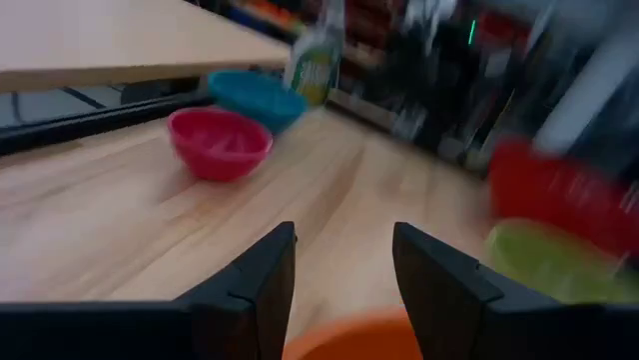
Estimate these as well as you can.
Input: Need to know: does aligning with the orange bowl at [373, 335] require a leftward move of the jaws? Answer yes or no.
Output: No.
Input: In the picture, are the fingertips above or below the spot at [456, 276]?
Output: Above.
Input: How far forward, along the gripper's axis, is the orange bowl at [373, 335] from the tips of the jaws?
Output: 0.030 m.
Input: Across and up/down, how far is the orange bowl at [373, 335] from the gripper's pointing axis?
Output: Right by 0.016 m, then down by 0.072 m.
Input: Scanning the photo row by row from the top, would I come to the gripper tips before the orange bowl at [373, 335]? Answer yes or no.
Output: Yes.
